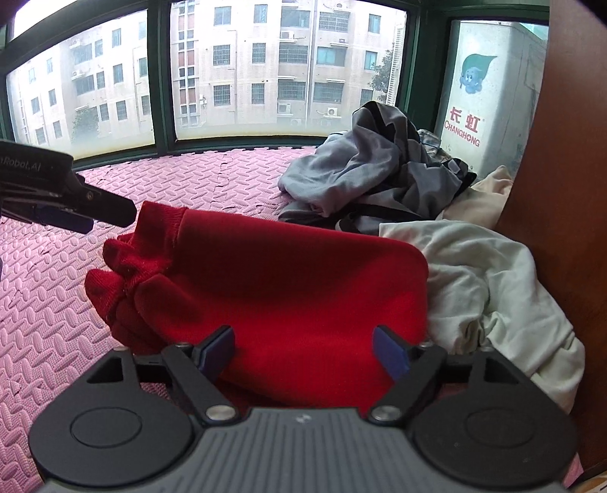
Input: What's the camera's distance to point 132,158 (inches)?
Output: 22.8 in
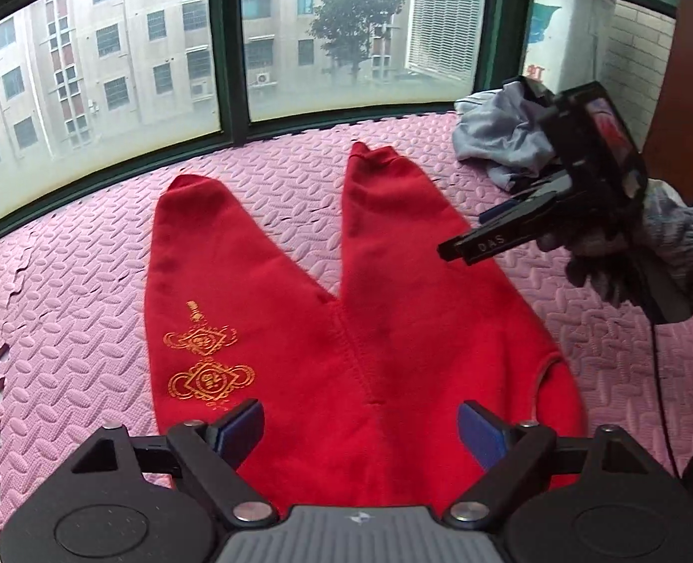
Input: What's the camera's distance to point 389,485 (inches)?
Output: 6.6 in
